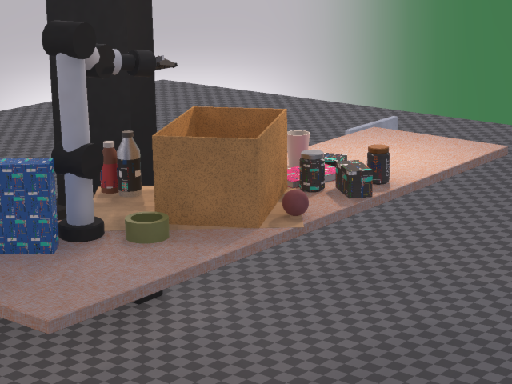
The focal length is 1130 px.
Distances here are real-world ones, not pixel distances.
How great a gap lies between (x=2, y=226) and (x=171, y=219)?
1.401 feet

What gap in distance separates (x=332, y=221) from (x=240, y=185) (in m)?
0.289

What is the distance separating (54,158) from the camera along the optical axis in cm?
263.0

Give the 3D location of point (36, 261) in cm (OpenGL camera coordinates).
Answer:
(-48.7, -15.4, -251.9)

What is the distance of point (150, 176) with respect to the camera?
165.57 inches

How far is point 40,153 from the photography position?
22.117ft

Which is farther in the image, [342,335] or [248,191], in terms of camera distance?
[342,335]

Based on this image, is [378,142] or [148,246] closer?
[148,246]

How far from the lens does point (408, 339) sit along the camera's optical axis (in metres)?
3.906

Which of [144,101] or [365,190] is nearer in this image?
[365,190]

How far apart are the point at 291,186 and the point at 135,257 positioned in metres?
0.690

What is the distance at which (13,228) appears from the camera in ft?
8.372

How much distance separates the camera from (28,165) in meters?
2.514

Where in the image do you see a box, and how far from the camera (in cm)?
(354,178), 297.5 cm

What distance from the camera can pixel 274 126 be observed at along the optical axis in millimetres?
2868

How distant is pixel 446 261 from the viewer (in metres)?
4.713

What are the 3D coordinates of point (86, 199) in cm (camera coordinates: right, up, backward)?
(-39.5, -1.8, -264.9)

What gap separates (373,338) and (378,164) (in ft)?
3.298

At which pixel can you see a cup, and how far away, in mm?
[297, 146], 3274 mm
